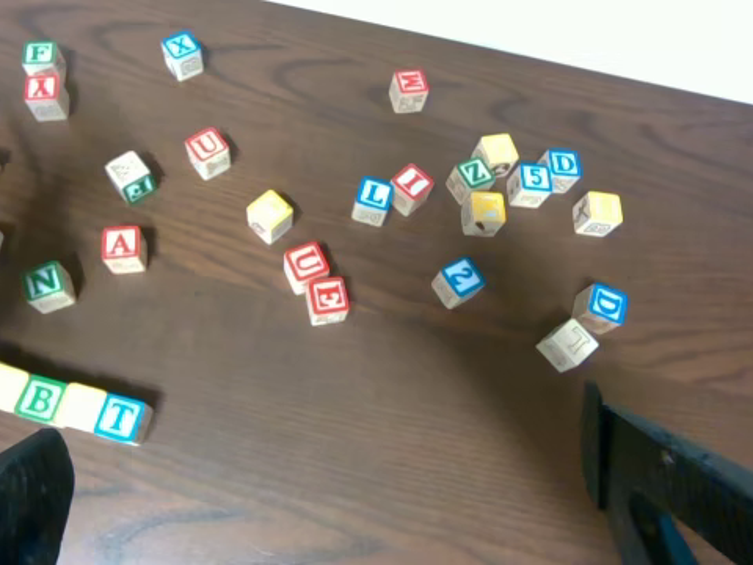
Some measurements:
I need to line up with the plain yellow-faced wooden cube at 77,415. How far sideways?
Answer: Left 17.5 centimeters.
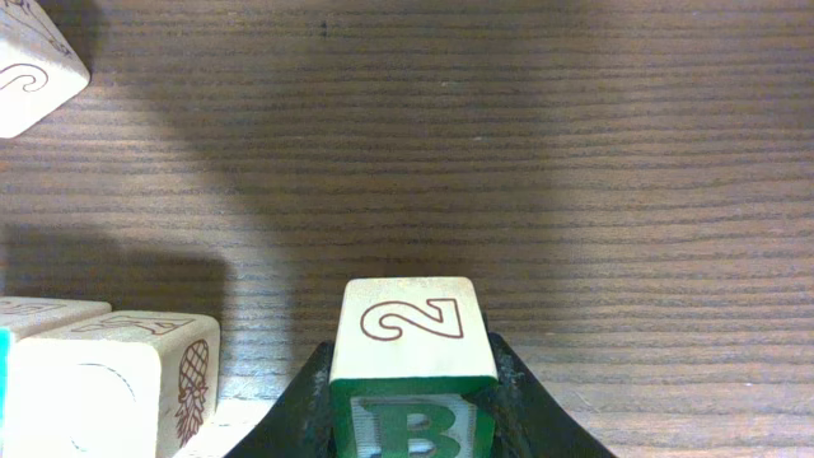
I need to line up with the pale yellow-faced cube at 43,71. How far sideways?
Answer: Left 8.8 centimeters.
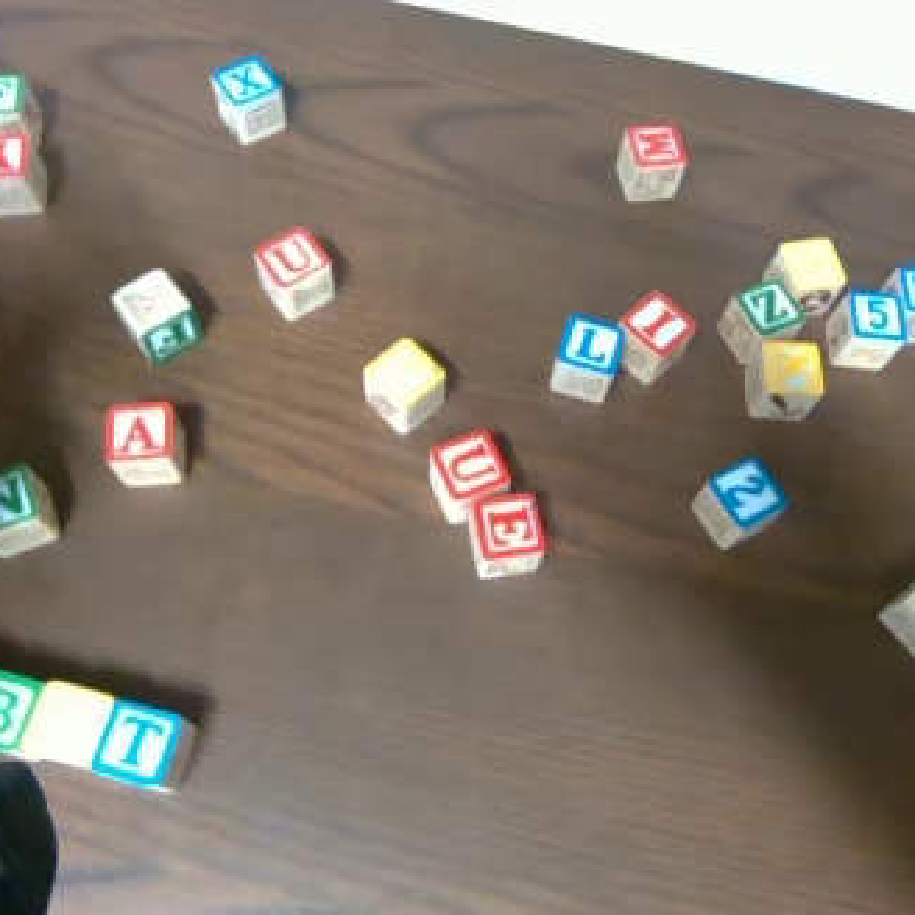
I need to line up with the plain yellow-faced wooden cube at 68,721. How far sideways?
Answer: Left 17.4 centimeters.
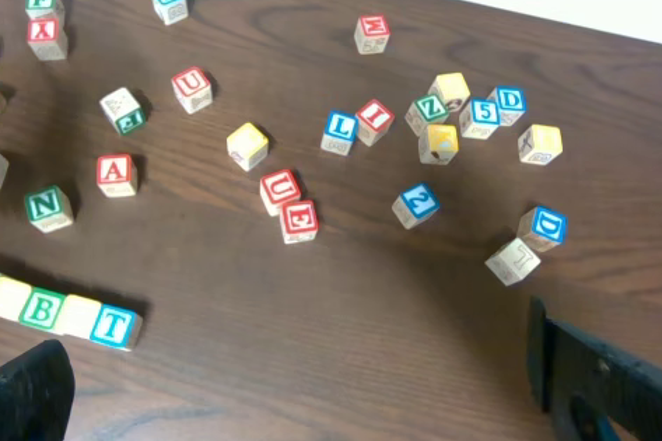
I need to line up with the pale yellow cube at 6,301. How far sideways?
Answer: Left 23.6 centimeters.
